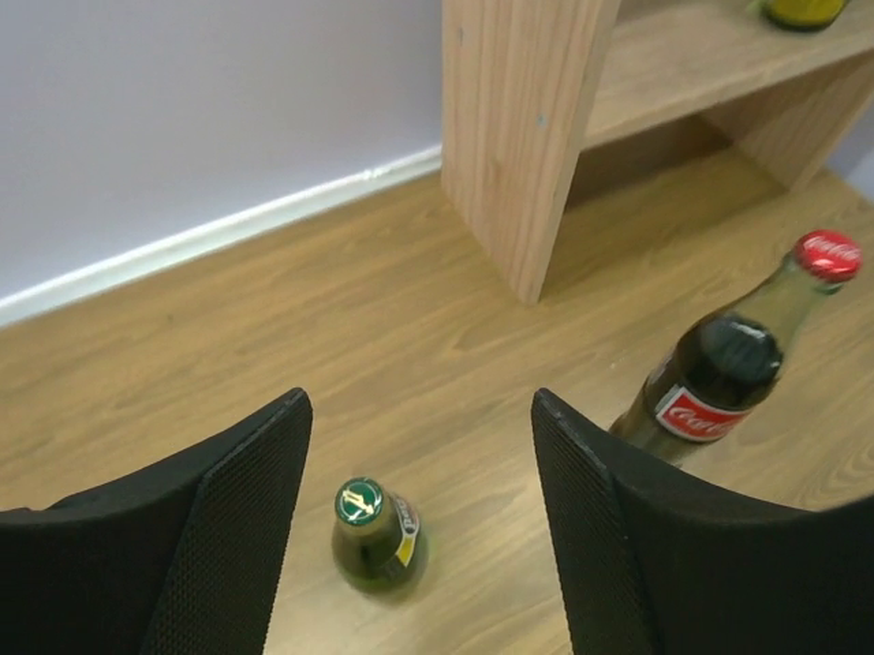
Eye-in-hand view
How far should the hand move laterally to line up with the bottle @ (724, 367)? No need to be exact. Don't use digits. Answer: right seventeen centimetres
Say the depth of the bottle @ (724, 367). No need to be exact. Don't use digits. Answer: thirty-one centimetres
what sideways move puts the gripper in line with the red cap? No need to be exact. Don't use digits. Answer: right eighteen centimetres
